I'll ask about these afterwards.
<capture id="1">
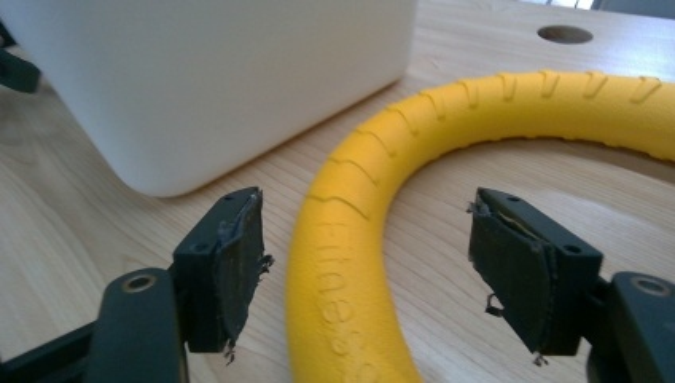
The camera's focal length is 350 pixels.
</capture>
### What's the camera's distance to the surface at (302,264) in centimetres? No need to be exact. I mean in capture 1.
13

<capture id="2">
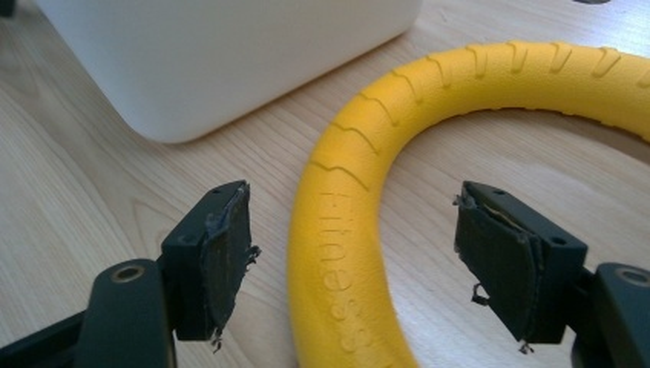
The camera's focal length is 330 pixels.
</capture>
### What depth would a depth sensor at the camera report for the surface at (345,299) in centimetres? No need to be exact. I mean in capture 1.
12

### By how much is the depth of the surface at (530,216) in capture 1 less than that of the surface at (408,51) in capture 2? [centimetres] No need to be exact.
19

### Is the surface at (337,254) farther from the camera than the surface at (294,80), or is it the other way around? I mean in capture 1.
surface at (294,80)

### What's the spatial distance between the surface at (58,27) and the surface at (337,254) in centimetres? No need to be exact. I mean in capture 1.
14

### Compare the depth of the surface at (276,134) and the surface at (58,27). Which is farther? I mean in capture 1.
surface at (276,134)

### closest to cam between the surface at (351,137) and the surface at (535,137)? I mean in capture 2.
surface at (351,137)

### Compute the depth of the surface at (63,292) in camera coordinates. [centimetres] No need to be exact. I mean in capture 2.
16

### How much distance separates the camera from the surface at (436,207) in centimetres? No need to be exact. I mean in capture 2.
19

